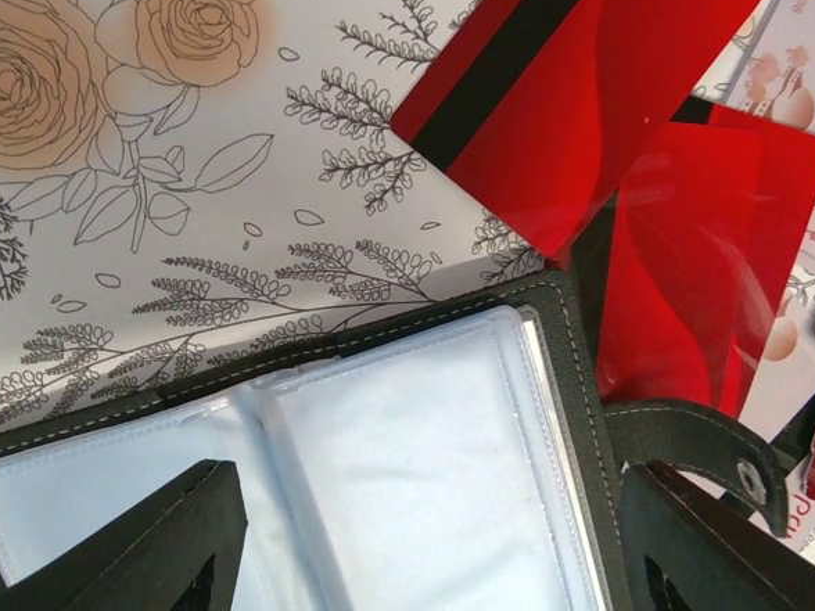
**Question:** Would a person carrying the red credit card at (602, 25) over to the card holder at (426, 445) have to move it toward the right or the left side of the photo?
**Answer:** left

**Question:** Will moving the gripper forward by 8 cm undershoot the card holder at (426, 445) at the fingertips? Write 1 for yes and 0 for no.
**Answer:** 0

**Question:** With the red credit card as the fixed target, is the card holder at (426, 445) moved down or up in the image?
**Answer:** up

